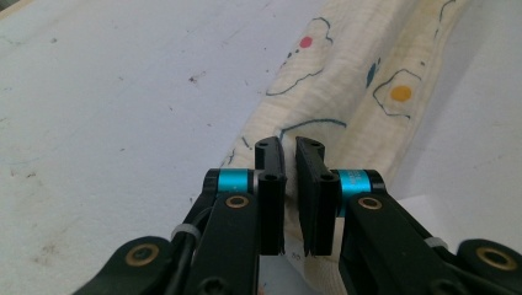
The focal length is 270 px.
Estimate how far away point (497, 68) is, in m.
0.155
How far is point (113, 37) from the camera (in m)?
0.229
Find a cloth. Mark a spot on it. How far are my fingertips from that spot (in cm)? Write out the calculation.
Where the fingertips would meet: at (285, 162), depth ~ 11.2 cm
Cloth: at (346, 96), depth ~ 12.2 cm
Forward = object depth - fingertip depth = 12.2 - 11.2 = 1.0 cm
Right of the fingertips ~ 2.9 cm
Down from the fingertips ~ -3.0 cm
Distance = sqrt(forward**2 + right**2 + down**2) = sqrt(1.0**2 + 2.9**2 + (-3.0)**2) = 4.3 cm
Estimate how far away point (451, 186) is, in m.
0.120
